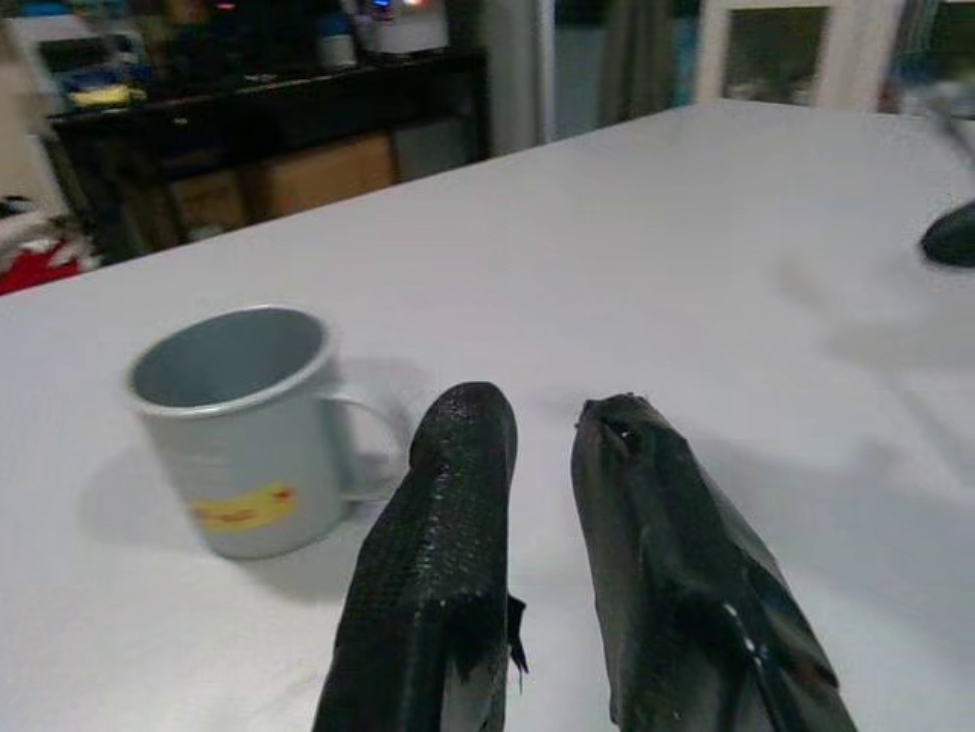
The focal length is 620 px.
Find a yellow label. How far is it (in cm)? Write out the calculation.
Pixel: (241, 510)
Edges: (196, 521), (296, 499)
Span in the image = sqrt((296 - 196)^2 + (521 - 499)^2) = 102 px
Physical span ≈ 4.1 cm
Distance from the camera = focal length * physical span / span in the image = 620 * 4.1 / 102 = 24.9 cm
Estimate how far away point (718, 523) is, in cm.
6.6
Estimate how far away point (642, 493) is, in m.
0.069
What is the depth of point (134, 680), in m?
0.217
